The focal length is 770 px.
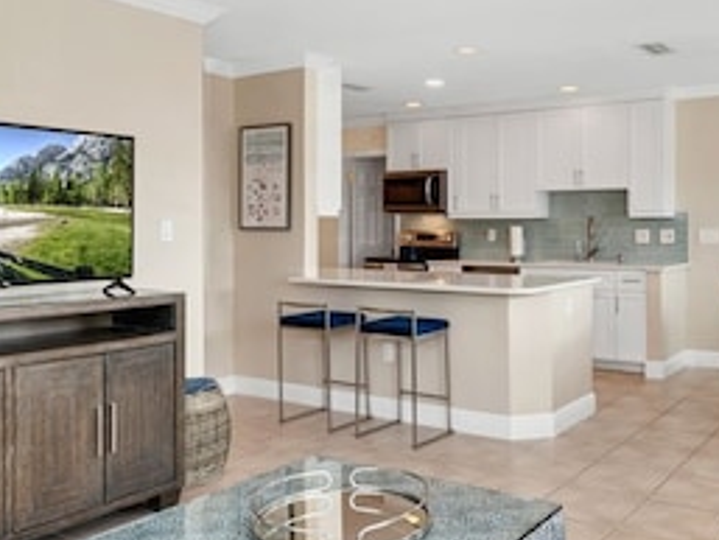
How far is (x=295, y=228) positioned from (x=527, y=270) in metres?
2.38

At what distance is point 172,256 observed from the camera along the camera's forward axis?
4.14m

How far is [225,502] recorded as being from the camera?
2354 mm

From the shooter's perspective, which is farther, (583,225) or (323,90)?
(583,225)

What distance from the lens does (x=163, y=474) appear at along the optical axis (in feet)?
11.4

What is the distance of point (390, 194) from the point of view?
7.72m

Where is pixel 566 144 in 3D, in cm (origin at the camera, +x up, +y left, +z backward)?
(113, -189, -666)

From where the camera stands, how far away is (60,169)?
3430 millimetres

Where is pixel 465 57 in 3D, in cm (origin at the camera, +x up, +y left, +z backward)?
(147, -76, -518)

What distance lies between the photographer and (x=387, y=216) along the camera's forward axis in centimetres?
836

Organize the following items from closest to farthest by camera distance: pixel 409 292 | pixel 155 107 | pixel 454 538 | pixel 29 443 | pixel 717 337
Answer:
pixel 454 538 → pixel 29 443 → pixel 155 107 → pixel 409 292 → pixel 717 337

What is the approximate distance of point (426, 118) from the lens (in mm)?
7523

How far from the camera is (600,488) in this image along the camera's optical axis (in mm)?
3486

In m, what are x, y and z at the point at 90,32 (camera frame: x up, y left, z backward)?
(1.10, 1.19, -3.76)

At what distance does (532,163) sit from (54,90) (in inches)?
171

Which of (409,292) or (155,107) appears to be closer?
(155,107)

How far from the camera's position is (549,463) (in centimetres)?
391

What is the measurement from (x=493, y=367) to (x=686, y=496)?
1.41 metres

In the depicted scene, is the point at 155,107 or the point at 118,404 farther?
the point at 155,107

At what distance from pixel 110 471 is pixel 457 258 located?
486cm

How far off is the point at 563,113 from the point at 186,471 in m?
4.58

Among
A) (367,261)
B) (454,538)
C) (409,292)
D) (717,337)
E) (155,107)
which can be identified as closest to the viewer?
(454,538)

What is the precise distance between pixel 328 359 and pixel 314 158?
1.37 metres
